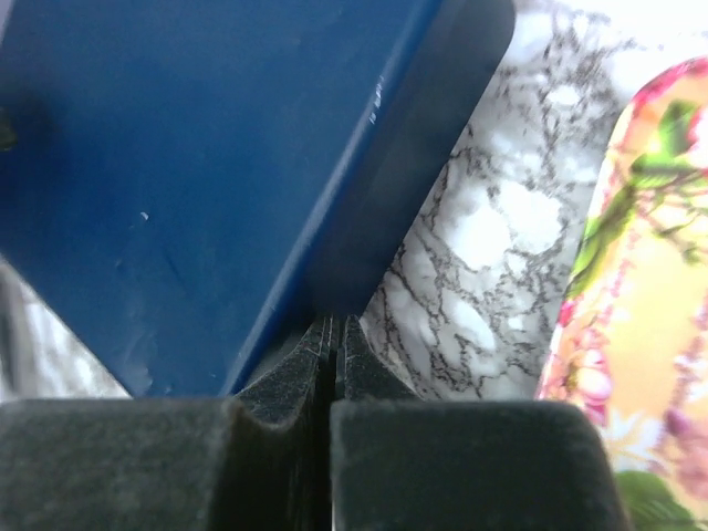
The distance between the lens and pixel (423, 366) is 16.3 cm.
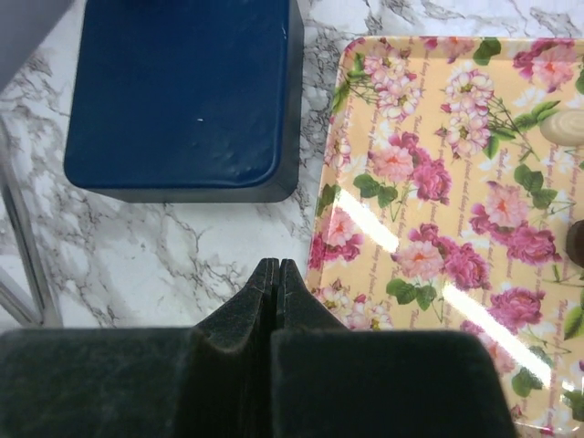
The distance between the lens and pixel (429, 166) is 28.7 cm.
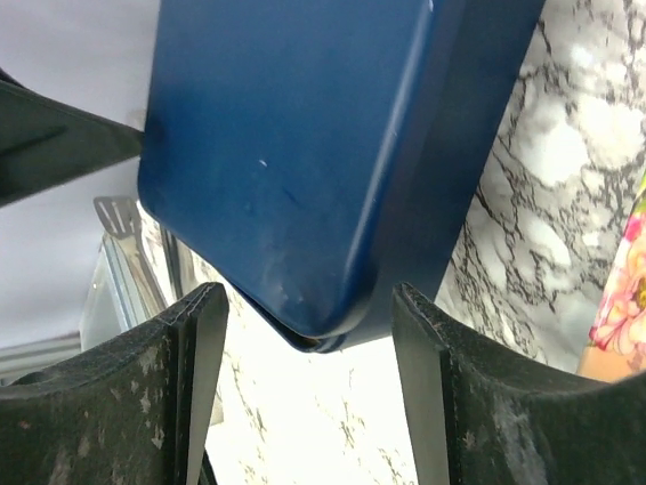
The distance between the lens and pixel (481, 353) is 8.4 cm.
